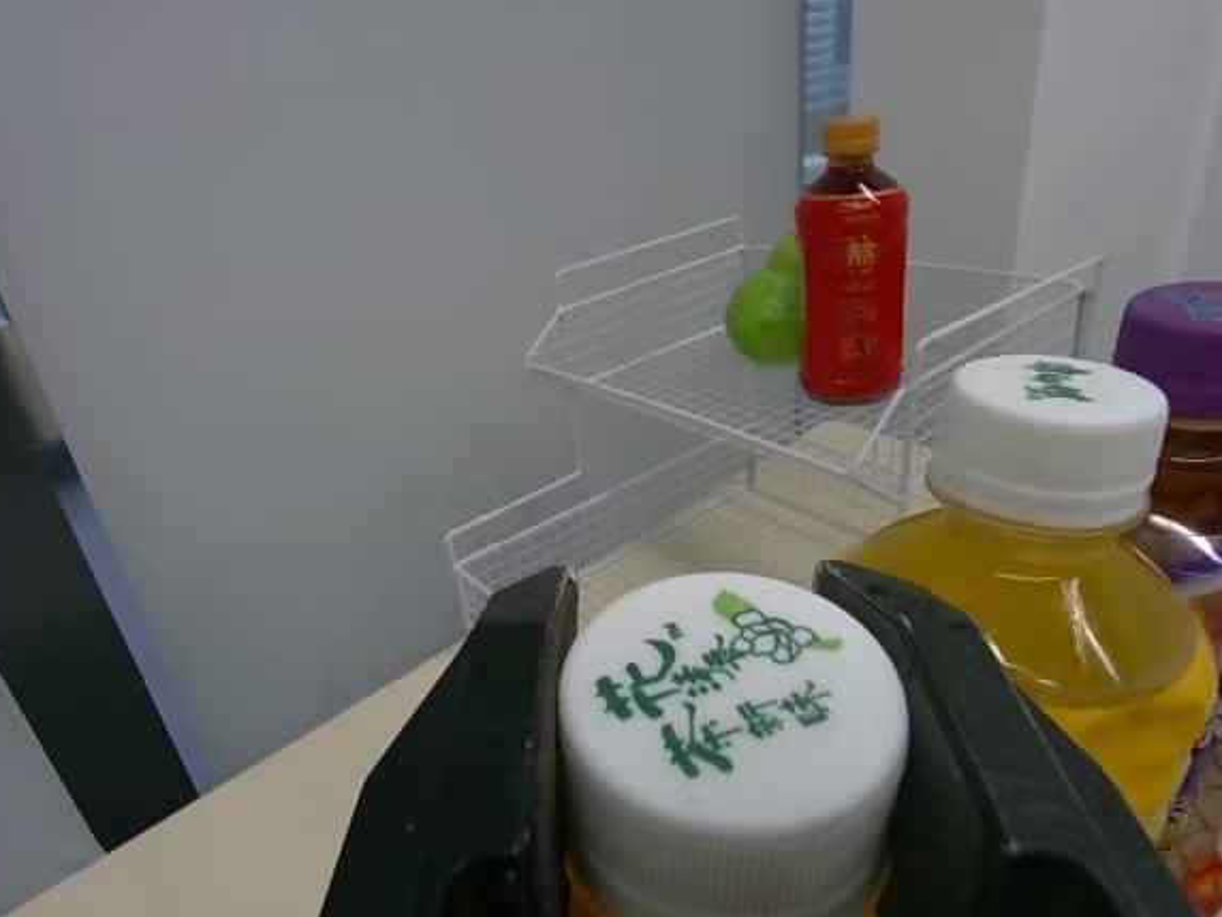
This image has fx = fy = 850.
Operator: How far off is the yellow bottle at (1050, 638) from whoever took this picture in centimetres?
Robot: about 11.0 centimeters
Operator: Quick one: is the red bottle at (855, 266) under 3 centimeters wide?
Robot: nope
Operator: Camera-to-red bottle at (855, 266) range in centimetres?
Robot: about 37.6 centimeters
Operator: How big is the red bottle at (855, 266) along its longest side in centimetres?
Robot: about 12.8 centimeters
